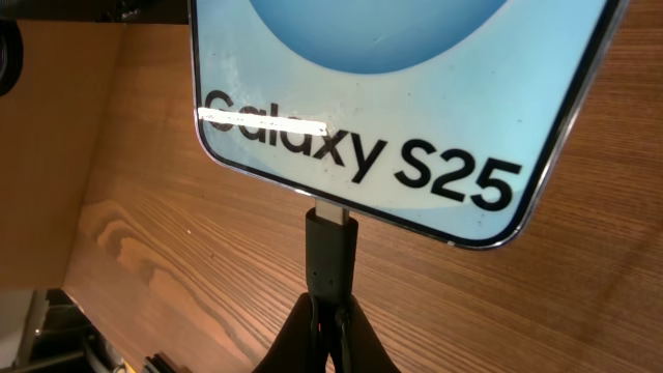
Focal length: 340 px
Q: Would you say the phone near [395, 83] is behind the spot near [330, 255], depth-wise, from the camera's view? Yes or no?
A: no
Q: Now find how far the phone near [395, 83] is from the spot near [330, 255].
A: roughly 4.5 cm
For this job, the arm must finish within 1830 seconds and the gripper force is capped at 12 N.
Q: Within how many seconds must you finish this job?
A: I must finish within 1830 seconds.
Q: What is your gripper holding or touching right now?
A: A Galaxy S25 phone
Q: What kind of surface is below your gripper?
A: A brown wood-grain surface
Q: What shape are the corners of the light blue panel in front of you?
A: The corners of the light blue panel are rounded.
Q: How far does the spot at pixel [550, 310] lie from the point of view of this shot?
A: roughly 25.5 cm
